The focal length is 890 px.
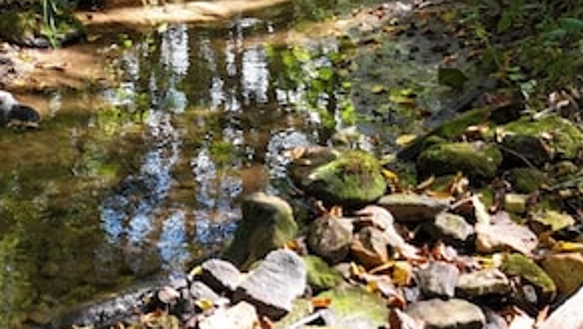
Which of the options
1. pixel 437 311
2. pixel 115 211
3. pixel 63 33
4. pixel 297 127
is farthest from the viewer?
pixel 63 33

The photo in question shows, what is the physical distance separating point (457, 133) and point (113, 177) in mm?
1831

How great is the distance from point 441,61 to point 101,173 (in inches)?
99.9

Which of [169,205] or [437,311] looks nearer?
[437,311]

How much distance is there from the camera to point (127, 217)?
4287mm

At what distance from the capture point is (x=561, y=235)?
13.4ft

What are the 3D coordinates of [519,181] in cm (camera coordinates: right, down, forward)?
(107, 7, 439)

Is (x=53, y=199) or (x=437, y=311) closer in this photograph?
(x=437, y=311)

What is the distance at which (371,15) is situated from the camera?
6.92m

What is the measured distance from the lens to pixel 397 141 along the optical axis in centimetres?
509

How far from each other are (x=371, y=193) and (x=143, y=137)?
5.00 ft

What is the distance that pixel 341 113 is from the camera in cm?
543

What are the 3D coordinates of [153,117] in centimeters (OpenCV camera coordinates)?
(-84, -28, 532)

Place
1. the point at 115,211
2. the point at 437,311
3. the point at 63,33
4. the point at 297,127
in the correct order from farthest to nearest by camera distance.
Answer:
the point at 63,33
the point at 297,127
the point at 115,211
the point at 437,311

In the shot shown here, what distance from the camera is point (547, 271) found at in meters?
3.85

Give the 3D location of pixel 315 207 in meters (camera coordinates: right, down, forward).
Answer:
(0.11, 0.20, 4.27)

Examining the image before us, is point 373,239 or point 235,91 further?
point 235,91

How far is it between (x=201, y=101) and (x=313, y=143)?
884 mm

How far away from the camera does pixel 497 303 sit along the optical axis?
3.69m

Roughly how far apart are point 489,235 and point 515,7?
239 centimetres

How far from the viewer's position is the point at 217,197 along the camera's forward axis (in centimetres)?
448

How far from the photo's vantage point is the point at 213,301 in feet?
11.0

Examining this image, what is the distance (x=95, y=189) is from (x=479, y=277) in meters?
1.96
